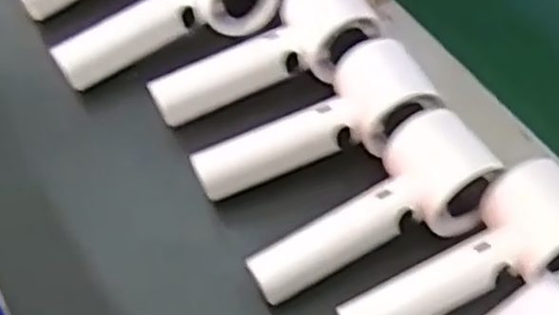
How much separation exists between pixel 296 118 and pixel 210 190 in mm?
69

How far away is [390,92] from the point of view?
1.499 feet

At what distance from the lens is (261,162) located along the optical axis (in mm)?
469

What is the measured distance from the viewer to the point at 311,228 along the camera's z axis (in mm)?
425

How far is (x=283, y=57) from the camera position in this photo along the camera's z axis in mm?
512

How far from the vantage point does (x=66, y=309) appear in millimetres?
493

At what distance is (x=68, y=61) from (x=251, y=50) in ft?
0.41

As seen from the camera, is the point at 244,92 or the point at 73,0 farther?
the point at 73,0

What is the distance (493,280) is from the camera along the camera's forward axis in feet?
1.32

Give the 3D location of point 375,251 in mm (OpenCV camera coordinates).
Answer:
(57, 56, 434)

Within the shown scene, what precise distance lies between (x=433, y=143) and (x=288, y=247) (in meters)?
0.10

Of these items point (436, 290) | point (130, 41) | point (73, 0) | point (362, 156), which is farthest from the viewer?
point (73, 0)

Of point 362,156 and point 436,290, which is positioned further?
point 362,156

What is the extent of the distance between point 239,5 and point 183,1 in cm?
3.9

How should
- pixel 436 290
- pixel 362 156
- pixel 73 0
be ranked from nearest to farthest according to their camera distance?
1. pixel 436 290
2. pixel 362 156
3. pixel 73 0

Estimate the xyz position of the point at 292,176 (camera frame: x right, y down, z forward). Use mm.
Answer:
(9, 13, 486)

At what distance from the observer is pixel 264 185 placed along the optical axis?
1.596 ft

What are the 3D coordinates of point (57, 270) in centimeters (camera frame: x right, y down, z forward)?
(-14.6, 7.6, 51.7)

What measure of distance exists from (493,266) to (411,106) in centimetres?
11.3

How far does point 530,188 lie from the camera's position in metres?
0.40

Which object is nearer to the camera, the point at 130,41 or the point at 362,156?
the point at 362,156

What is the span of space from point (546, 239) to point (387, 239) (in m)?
0.09

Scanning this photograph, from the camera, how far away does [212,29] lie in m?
0.57
